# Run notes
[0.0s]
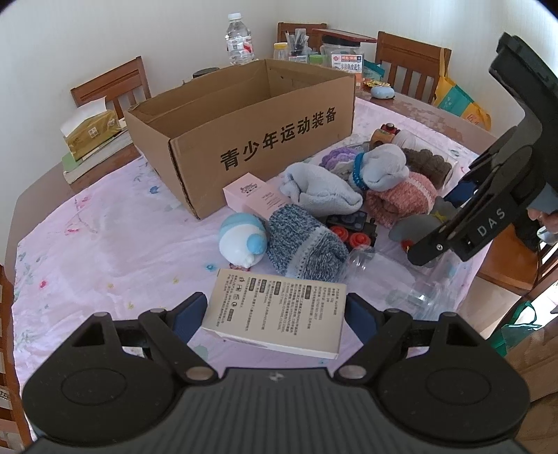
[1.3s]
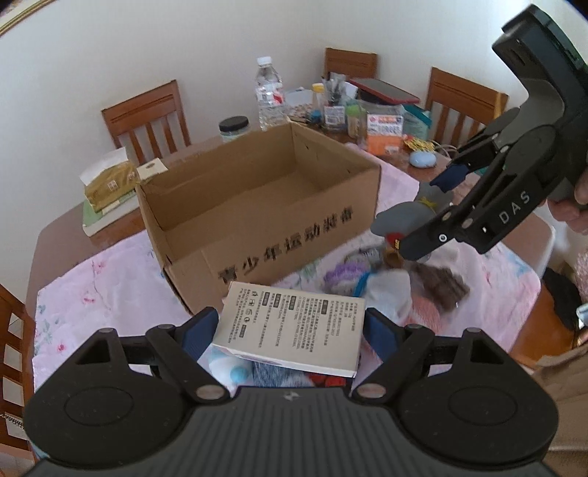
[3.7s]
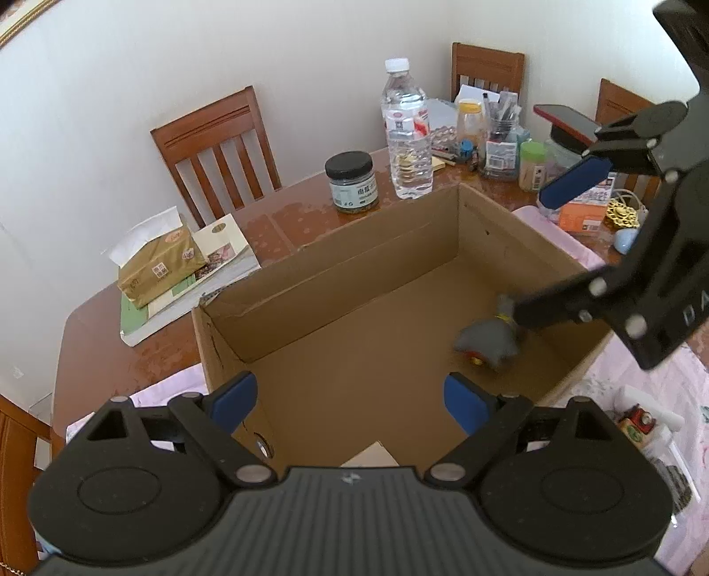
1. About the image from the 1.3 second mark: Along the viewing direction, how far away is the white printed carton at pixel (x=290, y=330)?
About 13.0 cm
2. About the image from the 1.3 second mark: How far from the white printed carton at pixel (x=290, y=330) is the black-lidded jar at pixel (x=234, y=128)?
About 55.6 cm
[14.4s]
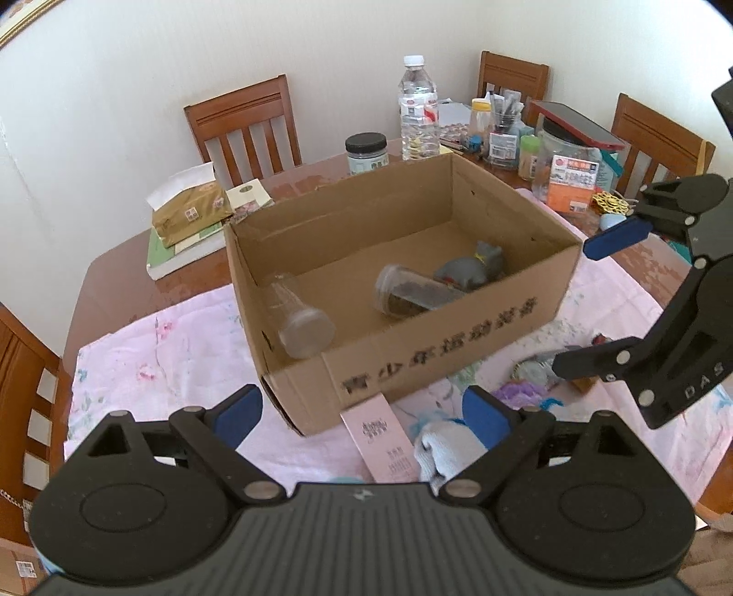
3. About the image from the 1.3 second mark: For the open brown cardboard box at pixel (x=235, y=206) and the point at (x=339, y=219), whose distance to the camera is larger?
The open brown cardboard box at pixel (x=235, y=206)
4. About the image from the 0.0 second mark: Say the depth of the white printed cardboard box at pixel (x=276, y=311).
About 13.2 cm
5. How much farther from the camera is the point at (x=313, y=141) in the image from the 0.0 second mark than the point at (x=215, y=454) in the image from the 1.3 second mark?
30.5 cm
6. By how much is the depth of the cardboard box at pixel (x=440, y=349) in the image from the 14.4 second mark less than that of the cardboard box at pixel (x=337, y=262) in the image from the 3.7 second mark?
5.6 cm
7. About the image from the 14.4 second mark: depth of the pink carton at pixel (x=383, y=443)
About 24.3 cm
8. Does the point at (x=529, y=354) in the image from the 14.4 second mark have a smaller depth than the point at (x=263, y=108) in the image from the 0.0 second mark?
No
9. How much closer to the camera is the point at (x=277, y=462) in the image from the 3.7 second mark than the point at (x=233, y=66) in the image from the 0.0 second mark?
15.8 cm
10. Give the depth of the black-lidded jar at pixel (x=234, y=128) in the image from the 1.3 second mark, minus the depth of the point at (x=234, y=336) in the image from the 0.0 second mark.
44.8 cm
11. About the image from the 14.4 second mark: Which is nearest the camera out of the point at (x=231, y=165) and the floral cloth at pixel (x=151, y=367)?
The floral cloth at pixel (x=151, y=367)
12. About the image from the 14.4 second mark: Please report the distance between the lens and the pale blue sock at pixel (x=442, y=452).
About 20.4 cm
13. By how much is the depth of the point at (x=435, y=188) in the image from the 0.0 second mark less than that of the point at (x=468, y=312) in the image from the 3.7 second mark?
7.9 cm
